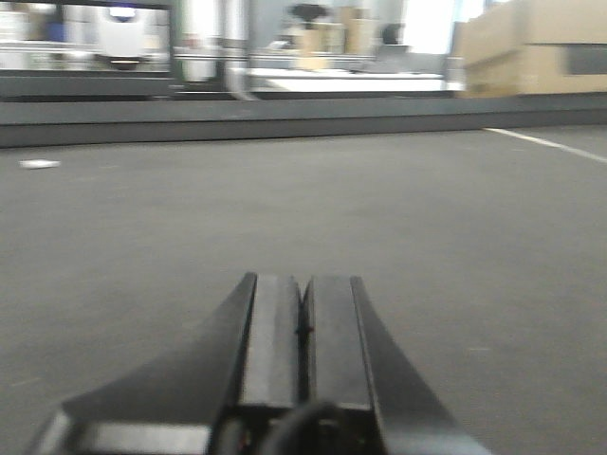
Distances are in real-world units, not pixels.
Straight-line distance, the spot at column 297, row 243 to the spot at column 430, row 288: 14.8 centimetres.
Looking at the spot at column 430, row 288 and the spot at column 379, row 341, what sits nearer the lens is the spot at column 379, row 341.
Looking through the camera, the spot at column 150, row 110 is about 95.7 centimetres away.
From the lens, the spot at column 98, row 201 is about 60.0 centimetres away.
